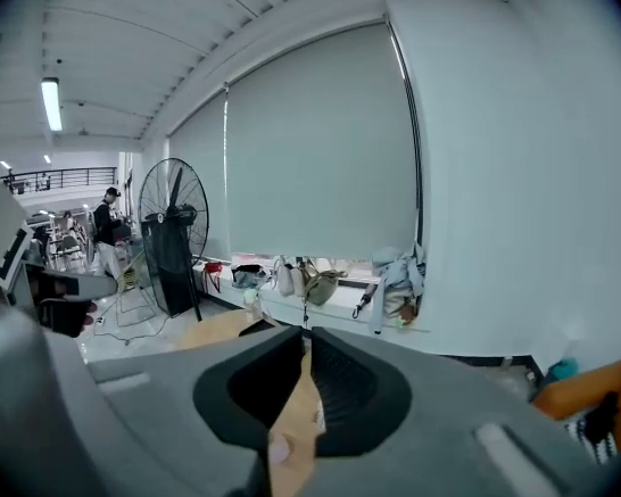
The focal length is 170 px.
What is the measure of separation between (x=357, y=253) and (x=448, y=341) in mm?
842

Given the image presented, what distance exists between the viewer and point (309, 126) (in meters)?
1.133

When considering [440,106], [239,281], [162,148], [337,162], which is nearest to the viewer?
[440,106]

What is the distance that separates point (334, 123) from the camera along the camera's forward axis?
1.055 meters

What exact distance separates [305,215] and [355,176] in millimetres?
470

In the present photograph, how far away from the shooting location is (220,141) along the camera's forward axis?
61.08 inches

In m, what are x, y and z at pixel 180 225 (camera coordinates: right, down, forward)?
(-0.882, -0.151, 1.002)

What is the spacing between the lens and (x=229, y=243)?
5.844 ft

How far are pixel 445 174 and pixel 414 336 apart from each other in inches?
36.84

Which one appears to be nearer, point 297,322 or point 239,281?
point 297,322

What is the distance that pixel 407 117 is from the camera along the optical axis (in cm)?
85.6

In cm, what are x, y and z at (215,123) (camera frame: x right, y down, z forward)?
(-107.4, -140.7, 153.9)

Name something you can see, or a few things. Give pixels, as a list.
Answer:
- container (280,450)

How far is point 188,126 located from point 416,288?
3.091 metres

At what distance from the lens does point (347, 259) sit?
1.262 metres

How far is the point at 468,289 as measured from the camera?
0.724m

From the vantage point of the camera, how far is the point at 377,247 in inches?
45.29

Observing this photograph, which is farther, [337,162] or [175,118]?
[175,118]
